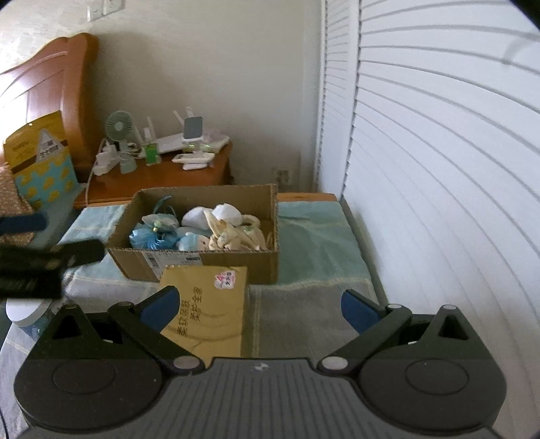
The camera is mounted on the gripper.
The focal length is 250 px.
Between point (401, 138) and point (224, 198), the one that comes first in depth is point (401, 138).
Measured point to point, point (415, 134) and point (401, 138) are 33 mm apart.
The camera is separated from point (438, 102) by 170 mm.
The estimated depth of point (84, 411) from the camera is 30 mm.
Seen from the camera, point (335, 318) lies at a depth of 272 mm.
